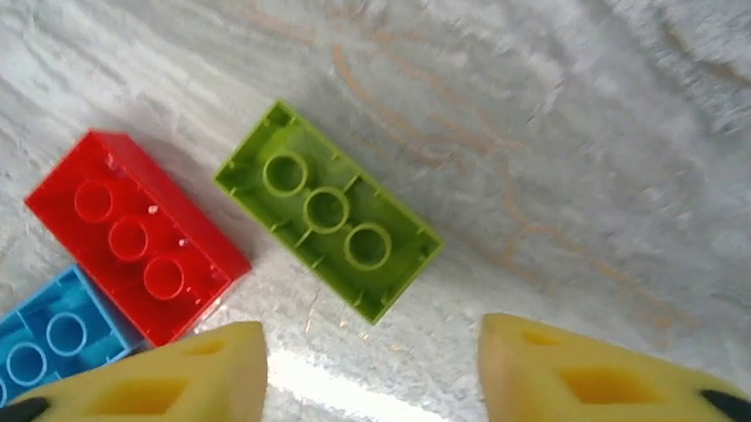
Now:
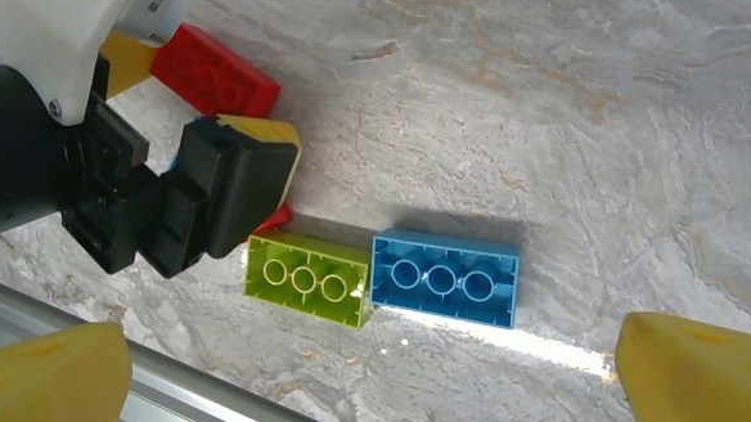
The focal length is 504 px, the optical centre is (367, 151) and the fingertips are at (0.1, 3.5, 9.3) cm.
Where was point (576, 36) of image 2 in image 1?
[643, 225]
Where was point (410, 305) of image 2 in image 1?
out of view
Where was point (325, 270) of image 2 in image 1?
out of view
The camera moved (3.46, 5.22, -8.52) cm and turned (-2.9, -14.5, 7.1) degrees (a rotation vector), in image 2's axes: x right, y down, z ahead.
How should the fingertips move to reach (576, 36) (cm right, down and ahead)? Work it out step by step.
Match in image 1: (643, 225)
Lens distortion: small
With the camera's turn undone = (643, 225) rotated by (2.9, 14.5, -7.1) degrees = (846, 161)
Parallax in x = 846 - 576 = 270 px
Pixels from centre = 846 - 367 = 479 px
Depth = (focal length * move right - pixels from centre * move ahead) / parallax = (504 * 3.46 - 479 * (-8.52)) / 270 = (1743.84 - (-4081.08)) / 270 = 5824.92 / 270 = 21.6 cm
Right of the camera = (x - centre x) * depth / focal length = (576 - 367) * 21.6 / 504 = 9.0 cm
Down from the camera = (y - centre y) * depth / focal length = (36 - 151) * 21.6 / 504 = -4.9 cm
From the fingertips = (right, down, depth) - fingertips = (9.0, -4.9, 21.6) - (0.1, 3.5, 9.3) = (8.9, -8.4, 12.3) cm
Between the fingers? no
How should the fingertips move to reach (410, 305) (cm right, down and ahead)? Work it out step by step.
Match in image 1: out of view, so can't triangulate
Depth by eye: about 22.2 cm
Right of the camera = (x - centre x) * depth / focal length = (410 - 367) * 22.2 / 504 = 1.9 cm
Down from the camera = (y - centre y) * depth / focal length = (305 - 151) * 22.2 / 504 = 6.8 cm
From the fingertips = (right, down, depth) - fingertips = (1.9, 6.8, 22.2) - (0.1, 3.5, 9.3) = (1.8, 3.3, 12.9) cm
Between the fingers? no
